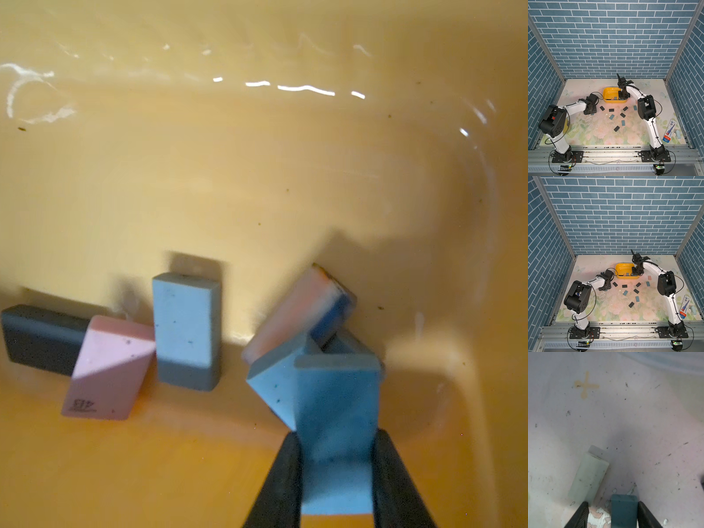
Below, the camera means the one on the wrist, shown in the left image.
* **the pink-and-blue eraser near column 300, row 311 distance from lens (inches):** 4
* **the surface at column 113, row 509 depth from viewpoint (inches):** 5
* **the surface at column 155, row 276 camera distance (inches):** 5
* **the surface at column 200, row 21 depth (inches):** 4
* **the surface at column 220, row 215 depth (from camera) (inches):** 5
